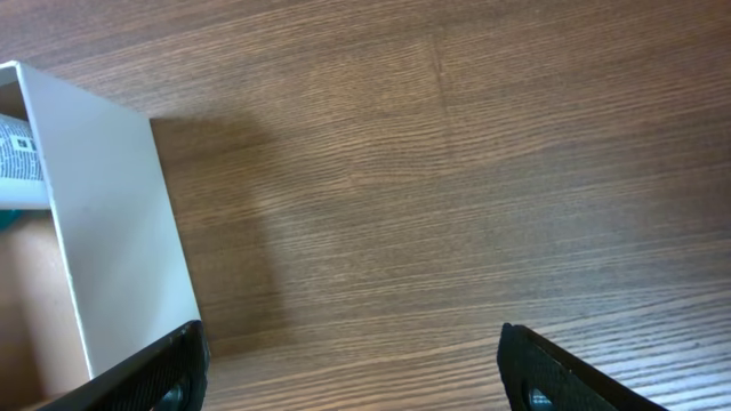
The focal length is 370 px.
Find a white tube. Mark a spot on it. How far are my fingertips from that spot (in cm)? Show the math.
Where the fingertips would meet: at (361, 340), depth ≈ 9.5 cm
White tube: at (24, 195), depth ≈ 20.0 cm
Forward = object depth − fingertip depth = 20.0 − 9.5 = 10.5 cm
Right of the fingertips ≈ -18.4 cm
Down from the fingertips ≈ -4.0 cm
Straight-line distance = √(forward² + right² + down²) = √(10.5² + (-18.4)² + (-4.0)²) = 21.6 cm
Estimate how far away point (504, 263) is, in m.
0.258
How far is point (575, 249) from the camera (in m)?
0.255
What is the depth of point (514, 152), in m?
0.261
